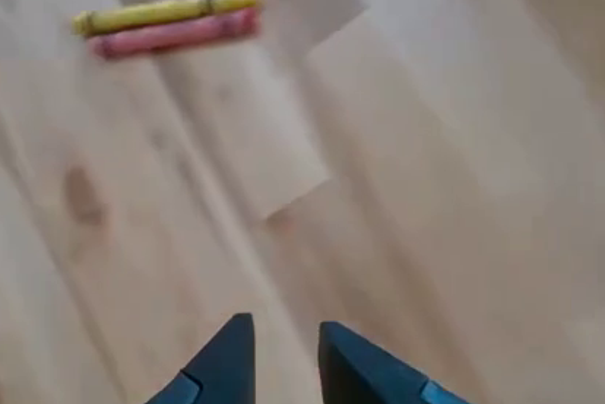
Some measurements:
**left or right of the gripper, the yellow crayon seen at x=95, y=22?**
Left

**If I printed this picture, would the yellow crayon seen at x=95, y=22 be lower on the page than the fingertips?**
No

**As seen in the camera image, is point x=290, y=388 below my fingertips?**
Yes

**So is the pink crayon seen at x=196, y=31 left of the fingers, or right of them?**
Left

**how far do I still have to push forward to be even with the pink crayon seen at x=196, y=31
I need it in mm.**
131 mm

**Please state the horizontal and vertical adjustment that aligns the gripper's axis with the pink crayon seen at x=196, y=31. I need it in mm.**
35 mm left / 75 mm up

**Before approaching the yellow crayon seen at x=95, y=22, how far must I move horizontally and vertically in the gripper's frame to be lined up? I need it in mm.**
84 mm left / 80 mm up

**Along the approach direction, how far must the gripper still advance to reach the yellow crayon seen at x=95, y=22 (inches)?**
5.8 in

